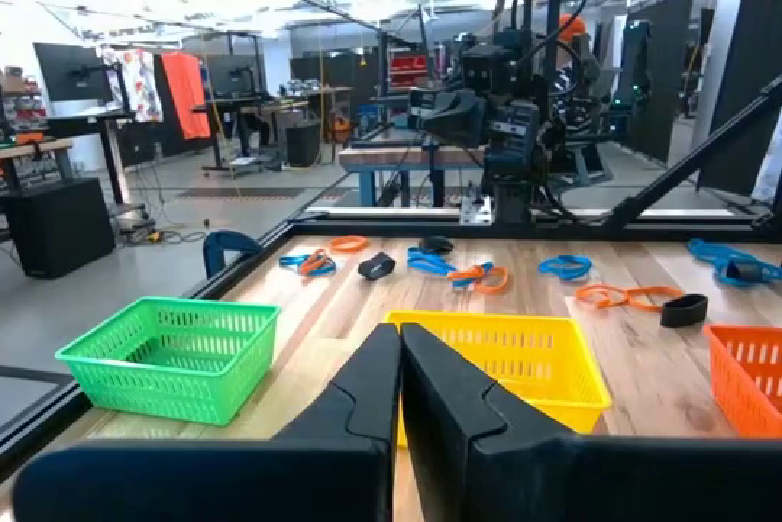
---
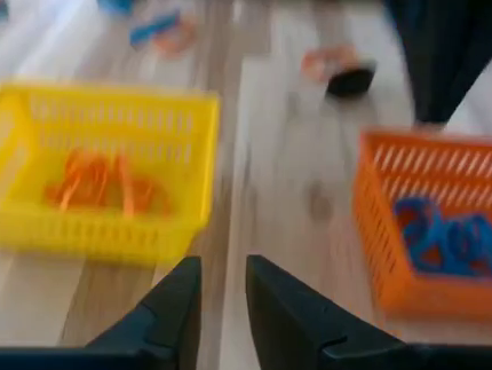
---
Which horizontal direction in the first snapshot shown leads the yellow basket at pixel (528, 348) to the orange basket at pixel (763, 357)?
right
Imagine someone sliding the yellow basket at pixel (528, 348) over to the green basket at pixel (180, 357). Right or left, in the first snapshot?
left
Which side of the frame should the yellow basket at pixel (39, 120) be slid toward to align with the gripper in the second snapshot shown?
right
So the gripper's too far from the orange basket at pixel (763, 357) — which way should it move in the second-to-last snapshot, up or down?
down
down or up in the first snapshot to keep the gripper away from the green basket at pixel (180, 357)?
up
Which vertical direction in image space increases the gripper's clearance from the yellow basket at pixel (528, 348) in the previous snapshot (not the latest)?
up
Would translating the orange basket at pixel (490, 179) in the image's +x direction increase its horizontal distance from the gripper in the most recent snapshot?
yep
